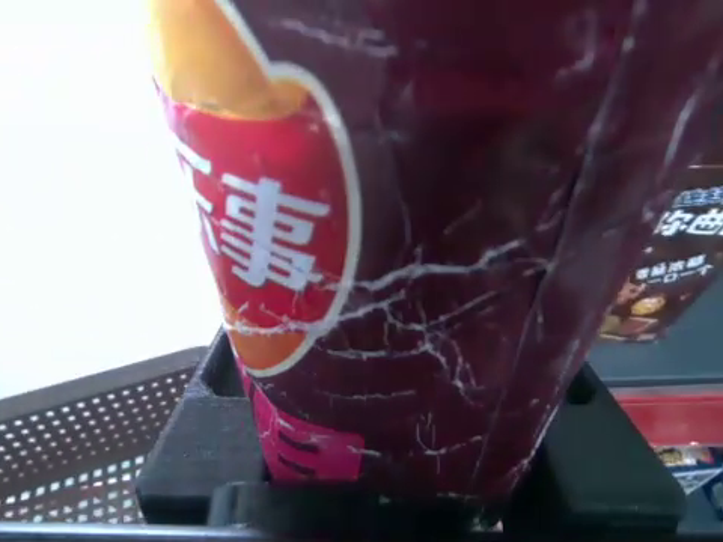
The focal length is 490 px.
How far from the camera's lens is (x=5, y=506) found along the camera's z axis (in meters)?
0.36

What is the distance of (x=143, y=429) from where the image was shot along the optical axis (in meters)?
0.39

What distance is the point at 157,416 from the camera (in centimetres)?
38.5

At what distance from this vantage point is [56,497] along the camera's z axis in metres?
0.37
